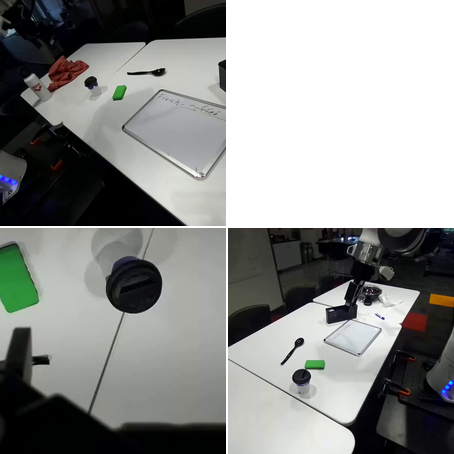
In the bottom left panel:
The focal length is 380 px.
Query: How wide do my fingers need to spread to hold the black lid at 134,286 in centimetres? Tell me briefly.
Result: I'd put it at 7.9 centimeters.
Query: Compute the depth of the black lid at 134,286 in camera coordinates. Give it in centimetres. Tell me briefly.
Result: About 50.3 centimeters.
